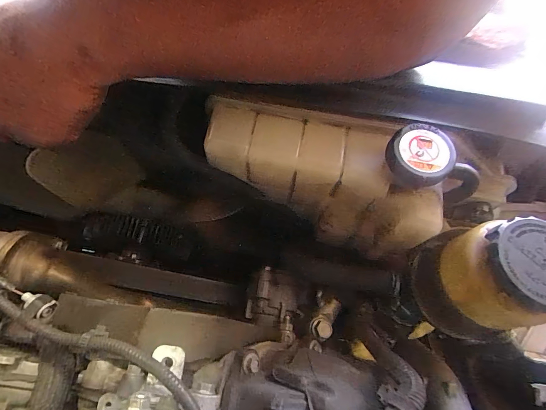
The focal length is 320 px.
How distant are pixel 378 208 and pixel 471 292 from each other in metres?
0.094

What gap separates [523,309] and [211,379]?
23.8 cm

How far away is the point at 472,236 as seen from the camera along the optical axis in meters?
0.255

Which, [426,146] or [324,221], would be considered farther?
[324,221]

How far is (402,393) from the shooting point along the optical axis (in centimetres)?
24.3

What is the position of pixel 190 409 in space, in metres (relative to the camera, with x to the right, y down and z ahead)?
(-0.049, 0.121, 0.190)

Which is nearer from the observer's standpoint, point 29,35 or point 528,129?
point 29,35

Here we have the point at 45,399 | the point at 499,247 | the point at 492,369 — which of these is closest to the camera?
the point at 499,247

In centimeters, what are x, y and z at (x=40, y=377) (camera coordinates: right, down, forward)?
(-18.7, 13.9, 25.8)

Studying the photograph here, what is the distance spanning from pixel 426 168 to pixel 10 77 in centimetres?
28.5

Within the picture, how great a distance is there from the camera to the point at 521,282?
0.704 feet

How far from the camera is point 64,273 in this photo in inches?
13.42

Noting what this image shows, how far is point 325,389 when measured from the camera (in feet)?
0.791

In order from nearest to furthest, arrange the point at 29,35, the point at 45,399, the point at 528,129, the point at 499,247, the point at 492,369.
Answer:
the point at 29,35
the point at 499,247
the point at 45,399
the point at 528,129
the point at 492,369

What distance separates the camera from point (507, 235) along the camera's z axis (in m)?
0.228

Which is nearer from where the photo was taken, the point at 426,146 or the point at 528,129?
the point at 426,146

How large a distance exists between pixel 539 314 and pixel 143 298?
1.298 ft

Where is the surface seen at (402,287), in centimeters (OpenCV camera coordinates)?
(13.4, 8.6, 33.1)

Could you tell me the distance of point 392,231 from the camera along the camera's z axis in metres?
0.287

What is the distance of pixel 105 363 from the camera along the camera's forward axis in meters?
0.280

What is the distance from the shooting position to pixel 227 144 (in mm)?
270

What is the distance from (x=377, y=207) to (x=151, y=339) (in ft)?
0.734

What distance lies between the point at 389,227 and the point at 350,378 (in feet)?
0.426
